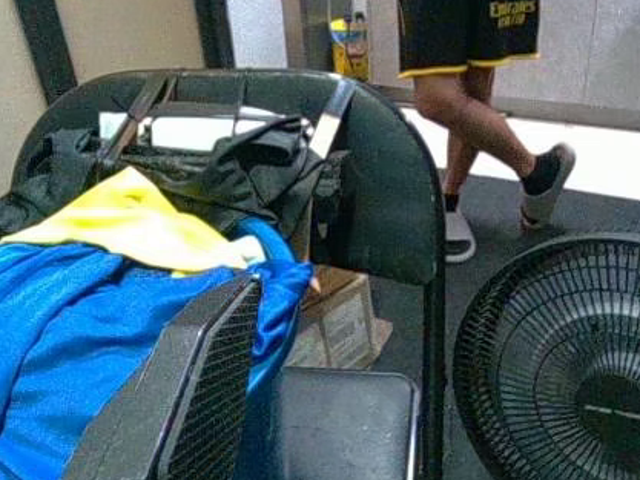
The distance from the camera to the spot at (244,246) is 43.2 centimeters.
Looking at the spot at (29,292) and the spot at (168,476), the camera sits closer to the spot at (168,476).
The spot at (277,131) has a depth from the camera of 46.7 centimeters.
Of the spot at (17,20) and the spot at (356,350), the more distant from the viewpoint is the spot at (356,350).
